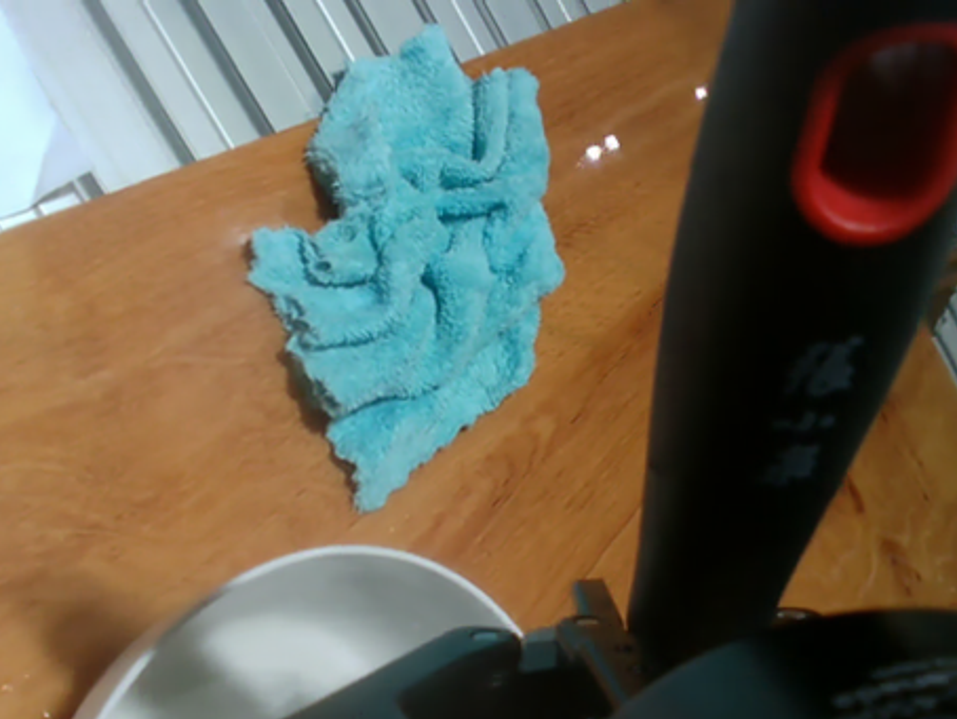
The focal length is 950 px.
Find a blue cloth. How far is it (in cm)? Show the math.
Location: (407, 292)
Edges: (344, 76), (499, 404)
Apparent size = sqrt((499 - 344)^2 + (404 - 76)^2) = 363 px
True size: about 17.2 cm
Depth = focal length * true size / apparent size = 950 * 17.2 / 363 = 45.0 cm
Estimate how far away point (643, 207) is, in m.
0.594
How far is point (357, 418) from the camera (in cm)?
41.0
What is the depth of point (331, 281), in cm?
41.3
